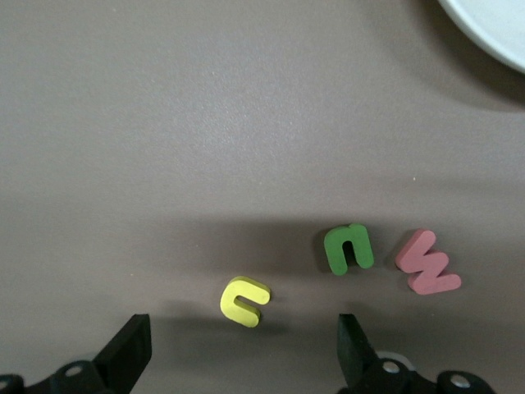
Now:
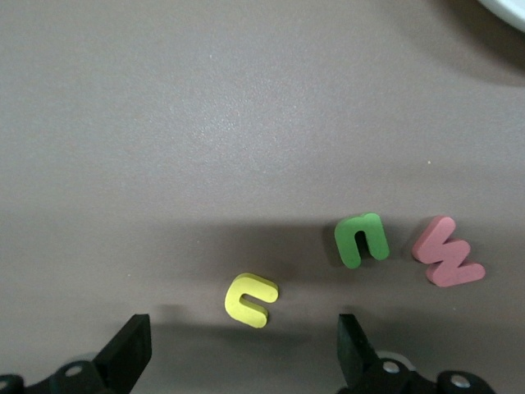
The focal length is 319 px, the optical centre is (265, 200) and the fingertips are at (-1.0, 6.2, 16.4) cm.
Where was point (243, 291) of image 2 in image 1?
[237, 293]
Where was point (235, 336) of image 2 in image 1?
[229, 334]
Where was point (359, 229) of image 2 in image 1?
[347, 239]
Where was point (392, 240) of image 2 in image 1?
[377, 250]
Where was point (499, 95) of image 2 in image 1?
[481, 118]
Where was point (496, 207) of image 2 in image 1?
[474, 222]
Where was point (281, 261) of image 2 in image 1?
[274, 265]
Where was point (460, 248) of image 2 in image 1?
[439, 259]
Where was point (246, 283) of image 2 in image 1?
[240, 286]
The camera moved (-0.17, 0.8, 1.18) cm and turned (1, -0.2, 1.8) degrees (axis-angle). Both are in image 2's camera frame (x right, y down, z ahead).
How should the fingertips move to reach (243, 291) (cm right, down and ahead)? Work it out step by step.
In image 1: (237, 293)
Lens distortion: small
With the camera's turn undone = (237, 293) rotated by (-1, 0.2, -1.8) degrees = (241, 300)
Disparity in y = 300 - 291 = 9 px, too small to triangulate
Estimated depth: about 15.8 cm
Right of the camera = (x - centre x) * depth / focal length = (243 - 265) * 15.8 / 319 = -1.1 cm
Down from the camera = (y - centre y) * depth / focal length = (291 - 200) * 15.8 / 319 = 4.5 cm
Offset = (right, down, depth) - fingertips = (-1.1, 4.5, 15.8) - (-1.0, 6.2, 16.4) = (-0.1, -1.7, -0.6) cm
Between the fingers? maybe
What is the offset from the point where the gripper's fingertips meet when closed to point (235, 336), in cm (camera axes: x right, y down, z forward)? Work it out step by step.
In image 1: (229, 334)
Lens distortion: small
With the camera's turn undone = (229, 334) rotated by (-1, 0.2, -1.8) degrees = (234, 342)
Disparity in y = 342 - 336 = 6 px, too small to triangulate
Estimated depth: about 16.7 cm
Right of the camera = (x - centre x) * depth / focal length = (235 - 265) * 16.7 / 319 = -1.6 cm
Down from the camera = (y - centre y) * depth / focal length = (336 - 200) * 16.7 / 319 = 7.1 cm
Offset = (right, down, depth) - fingertips = (-1.6, 7.1, 16.7) - (-1.0, 6.2, 16.4) = (-0.6, 0.9, 0.3) cm
Between the fingers? yes
